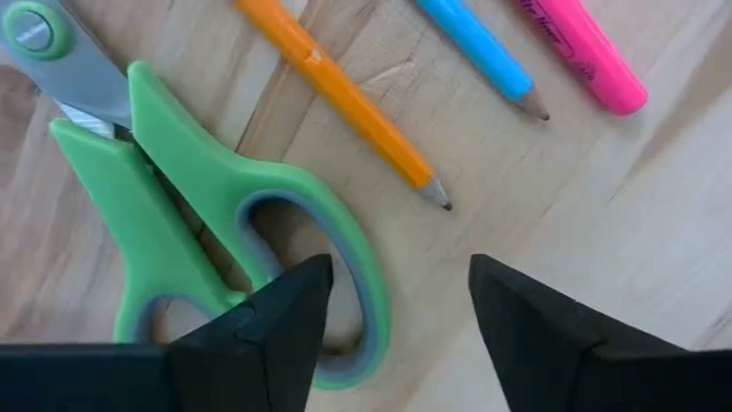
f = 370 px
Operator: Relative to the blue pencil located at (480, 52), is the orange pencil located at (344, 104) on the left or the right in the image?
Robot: Left
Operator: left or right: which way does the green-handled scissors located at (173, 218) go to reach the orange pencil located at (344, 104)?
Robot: Right
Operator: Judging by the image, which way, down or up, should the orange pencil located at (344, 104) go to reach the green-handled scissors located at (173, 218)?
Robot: Down
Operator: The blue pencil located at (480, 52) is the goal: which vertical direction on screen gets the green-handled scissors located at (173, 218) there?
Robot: Up
